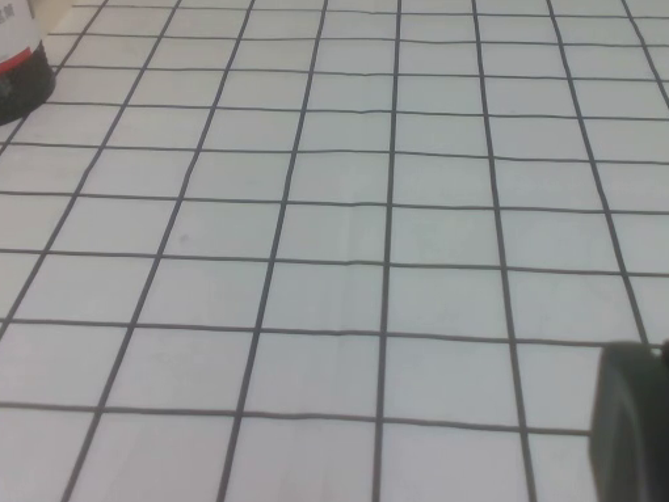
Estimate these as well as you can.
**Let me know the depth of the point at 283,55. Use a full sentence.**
The depth of the point at 283,55 is 42 centimeters.

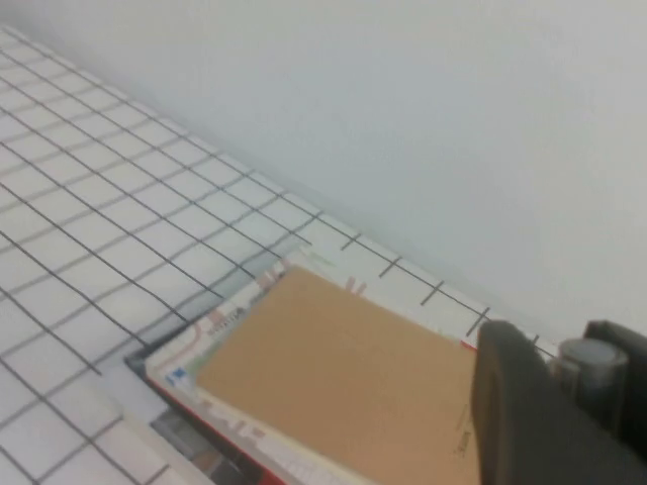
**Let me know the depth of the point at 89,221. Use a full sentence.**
The depth of the point at 89,221 is 56 centimeters.

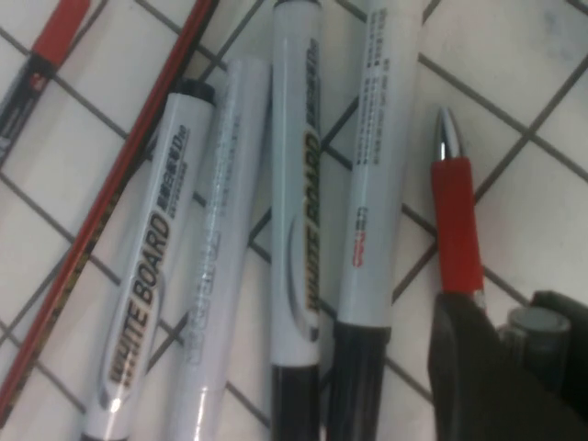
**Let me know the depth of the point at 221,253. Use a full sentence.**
The depth of the point at 221,253 is 17 centimeters.

